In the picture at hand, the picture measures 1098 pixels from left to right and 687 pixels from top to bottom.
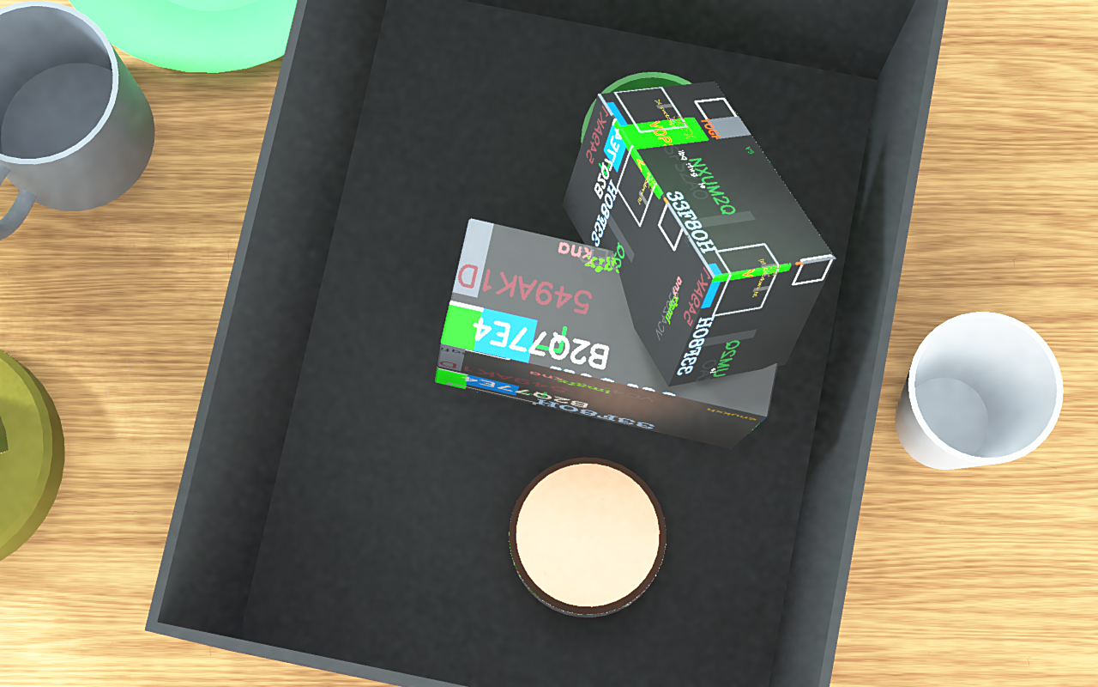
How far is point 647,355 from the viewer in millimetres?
939

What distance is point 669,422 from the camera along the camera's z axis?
1.00 m

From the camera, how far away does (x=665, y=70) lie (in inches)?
44.49

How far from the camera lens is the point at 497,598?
1071mm

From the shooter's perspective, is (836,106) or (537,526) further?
(836,106)

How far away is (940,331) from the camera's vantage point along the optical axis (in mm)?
989

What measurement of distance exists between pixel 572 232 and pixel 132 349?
26.0 centimetres

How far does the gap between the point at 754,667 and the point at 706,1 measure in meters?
0.37

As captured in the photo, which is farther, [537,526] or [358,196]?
[358,196]

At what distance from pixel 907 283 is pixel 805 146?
99 millimetres

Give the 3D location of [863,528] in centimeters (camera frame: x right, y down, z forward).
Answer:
(17.5, 10.3, 108.0)

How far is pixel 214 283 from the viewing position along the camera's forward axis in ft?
3.64

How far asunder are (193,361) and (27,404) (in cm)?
9.6

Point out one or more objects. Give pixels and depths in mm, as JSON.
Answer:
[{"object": "can", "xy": [587, 537], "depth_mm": 1042}]

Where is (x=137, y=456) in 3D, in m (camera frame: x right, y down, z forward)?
(-0.232, 0.064, 1.090)

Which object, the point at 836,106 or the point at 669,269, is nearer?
the point at 669,269

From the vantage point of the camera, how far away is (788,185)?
1116 millimetres

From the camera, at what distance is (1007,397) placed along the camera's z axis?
3.458 ft
